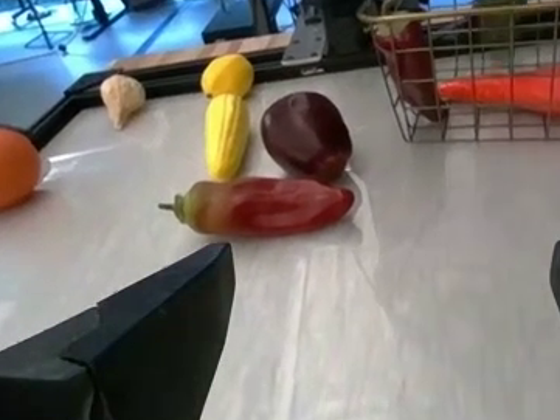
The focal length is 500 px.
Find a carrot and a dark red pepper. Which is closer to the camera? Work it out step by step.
Carrot: pixel (549, 90), depth ~ 40.2 cm
Dark red pepper: pixel (253, 206), depth ~ 36.1 cm
Compare the depths: 36.1 < 40.2
Closer: dark red pepper
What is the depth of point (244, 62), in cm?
57.0
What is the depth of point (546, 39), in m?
0.572
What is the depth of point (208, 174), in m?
0.460
